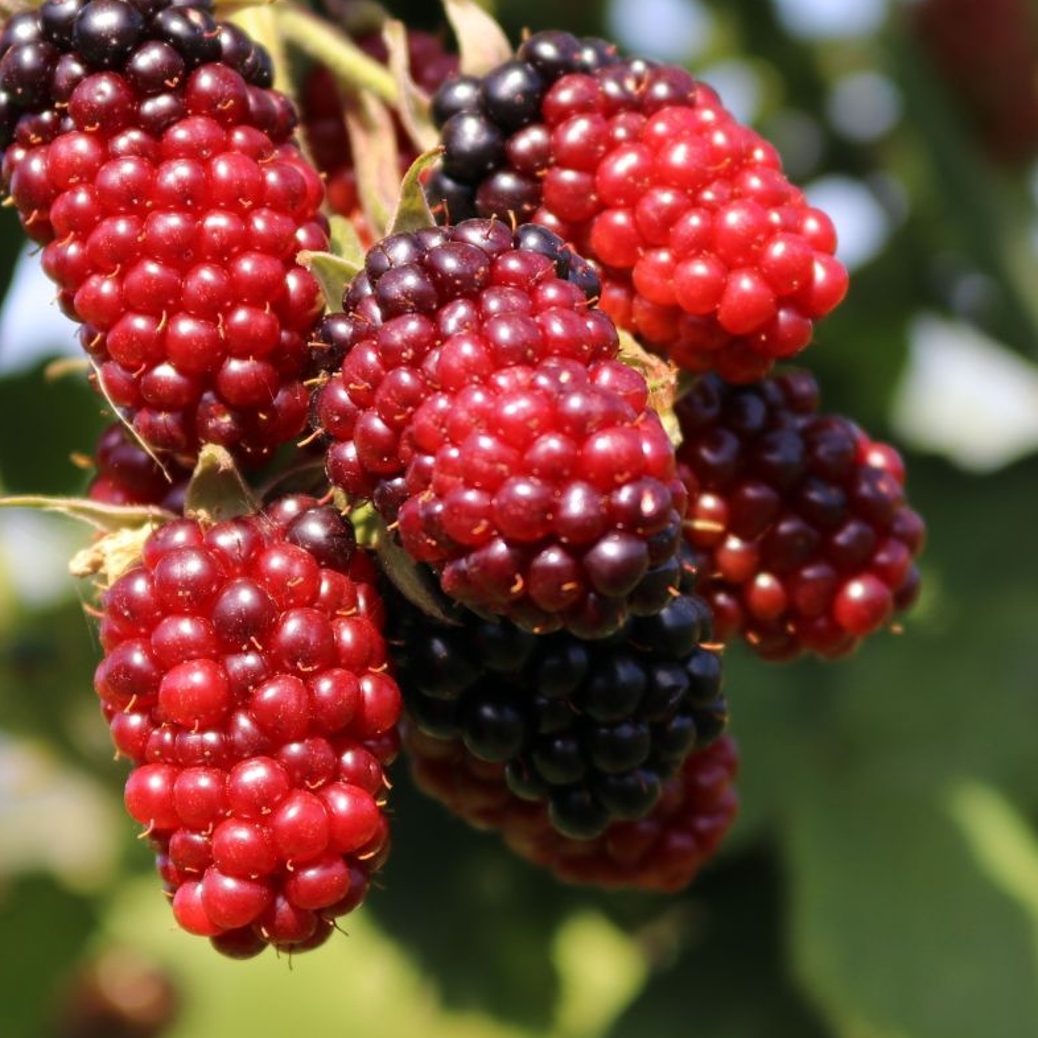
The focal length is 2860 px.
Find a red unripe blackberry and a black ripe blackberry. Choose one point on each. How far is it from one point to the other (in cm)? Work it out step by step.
Red unripe blackberry: pixel (163, 206), depth ≈ 17.1 cm
Black ripe blackberry: pixel (567, 705), depth ≈ 17.3 cm
Difference in the image plane ≈ 3.9 cm
Depth difference = 17.3 - 17.1 = 0.2 cm
Distance = √(difference in the image plane² + depth difference²) = √(3.9² + 0.2²) = 3.9 cm
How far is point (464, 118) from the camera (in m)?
0.180
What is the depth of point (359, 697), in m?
0.169
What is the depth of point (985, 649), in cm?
30.4
